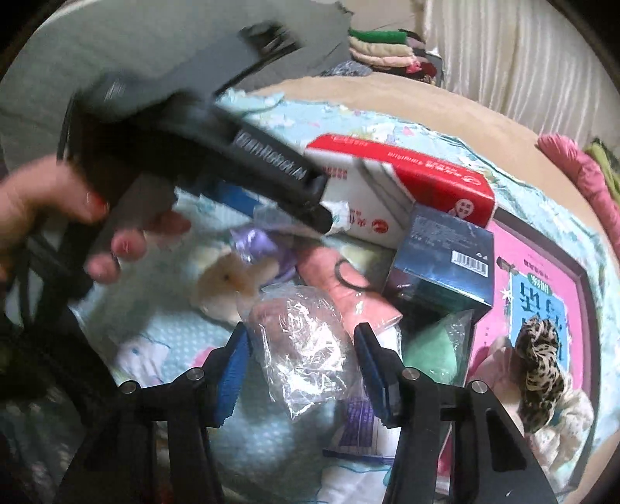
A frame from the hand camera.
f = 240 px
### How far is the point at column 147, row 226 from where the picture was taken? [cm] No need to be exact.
11 centimetres

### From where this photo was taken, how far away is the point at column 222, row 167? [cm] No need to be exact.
8 centimetres

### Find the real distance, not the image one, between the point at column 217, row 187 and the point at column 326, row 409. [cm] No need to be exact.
17 centimetres

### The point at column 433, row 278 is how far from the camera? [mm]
118 millimetres

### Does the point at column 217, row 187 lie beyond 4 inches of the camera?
yes

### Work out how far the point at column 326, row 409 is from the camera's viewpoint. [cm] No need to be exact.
13 centimetres

